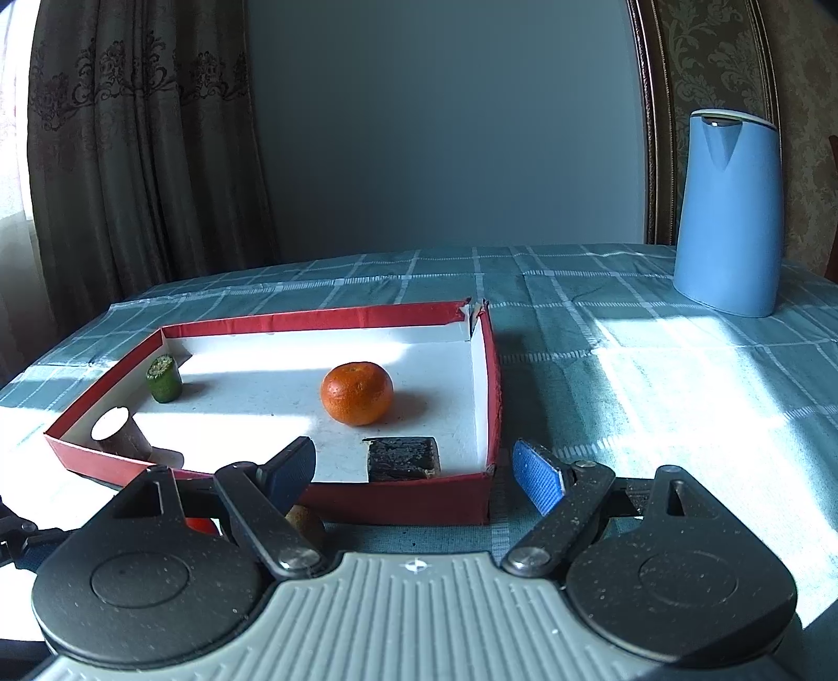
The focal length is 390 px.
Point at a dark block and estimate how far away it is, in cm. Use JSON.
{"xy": [404, 459], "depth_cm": 16.5}
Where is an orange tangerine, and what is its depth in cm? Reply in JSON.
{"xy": [357, 394], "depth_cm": 22.7}
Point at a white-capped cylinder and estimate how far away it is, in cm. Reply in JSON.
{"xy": [118, 432], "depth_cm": 19.1}
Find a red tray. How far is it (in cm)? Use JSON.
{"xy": [419, 495], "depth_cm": 15.3}
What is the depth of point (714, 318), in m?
0.322
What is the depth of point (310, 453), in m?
0.123
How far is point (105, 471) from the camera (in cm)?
18.2
